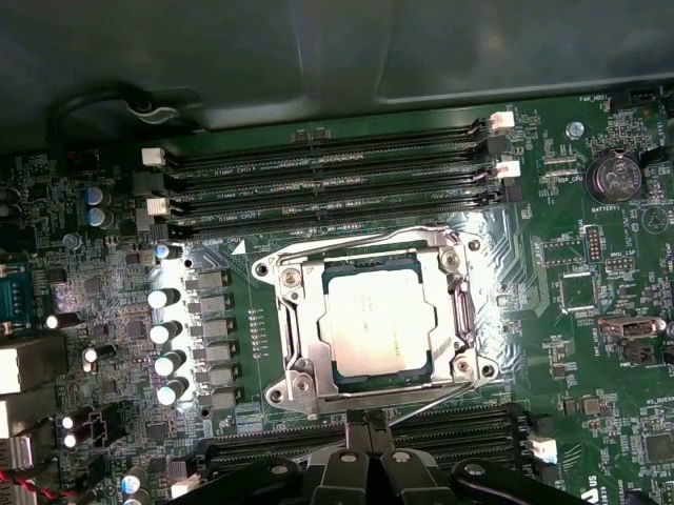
Could you estimate how far the cpu cover near (303, 317) is from the camera? A rough figure will do. Spell it out. Eighteen centimetres.
What distance is pixel (115, 174) from the camera at? A rough figure will do. Spell it out. Eighteen centimetres.
Give me the depth of pixel (570, 278). A rough figure will do. Spell it out. Nineteen centimetres.
How long would a straight line from the cpu cover near (303, 317) to pixel (605, 484) be? A rough figure will do. Spell it out. Sixteen centimetres.
